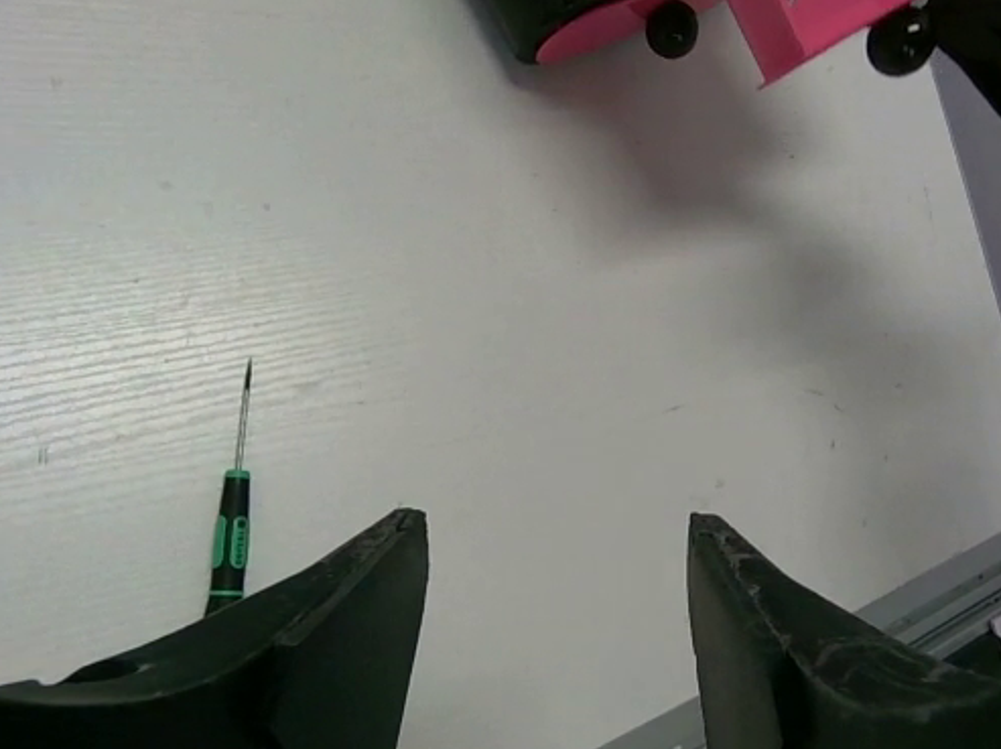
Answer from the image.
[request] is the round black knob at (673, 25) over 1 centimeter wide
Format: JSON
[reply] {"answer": true}
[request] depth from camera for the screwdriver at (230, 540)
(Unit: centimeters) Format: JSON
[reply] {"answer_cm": 32.2}
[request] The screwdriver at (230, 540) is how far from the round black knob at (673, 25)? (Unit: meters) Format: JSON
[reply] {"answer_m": 0.337}
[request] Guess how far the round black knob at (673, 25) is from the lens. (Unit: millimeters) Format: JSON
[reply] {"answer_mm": 419}
